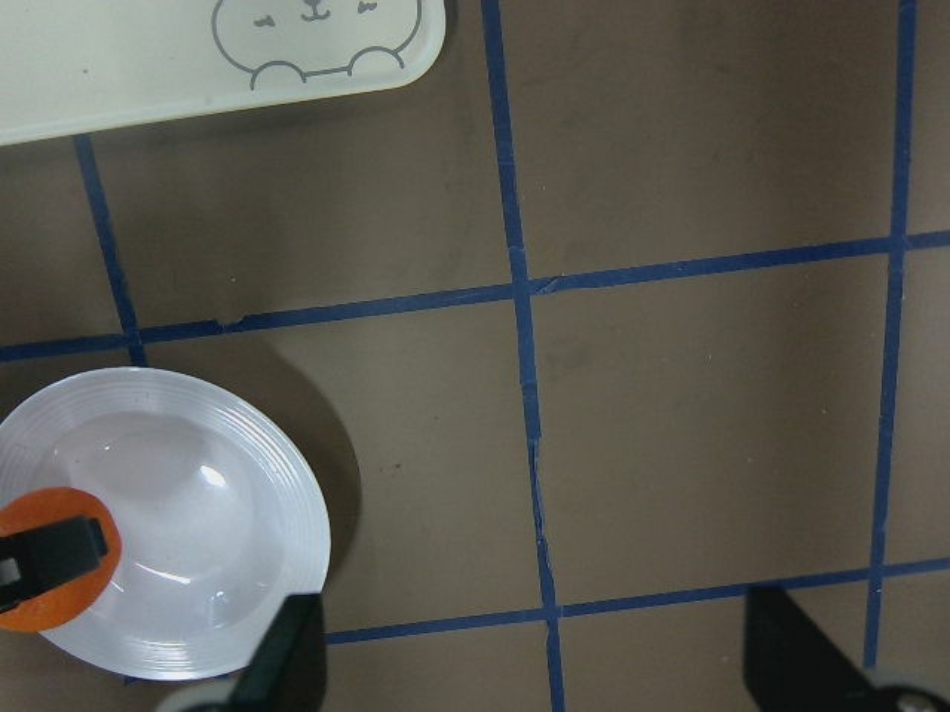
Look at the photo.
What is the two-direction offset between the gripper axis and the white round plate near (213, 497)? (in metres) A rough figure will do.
It's 0.19 m left and 0.07 m down in the gripper's frame.

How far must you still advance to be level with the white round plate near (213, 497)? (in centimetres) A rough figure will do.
29 cm forward.

